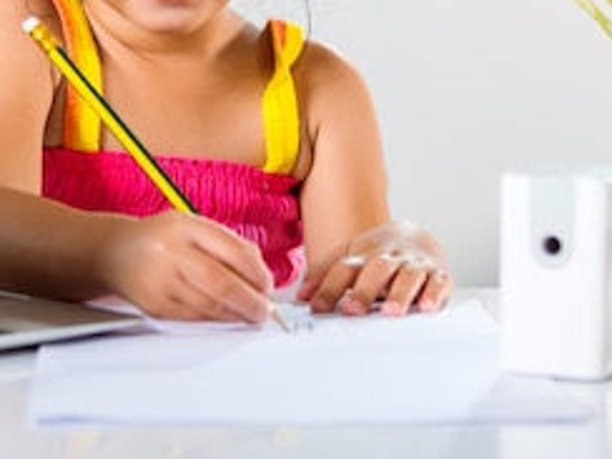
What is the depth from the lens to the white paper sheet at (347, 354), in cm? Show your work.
Opposite edges: (29, 396), (591, 389)
Physical size parallel to the image plane ≈ 24.4 cm
Size in pixels = sqrt((591 - 29)^2 + (396 - 389)^2) = 562 px
Focal length ≈ 2210 px
Depth = focal length * physical size / size in pixels = 2210 * 24.4 / 562 = 96.0 cm
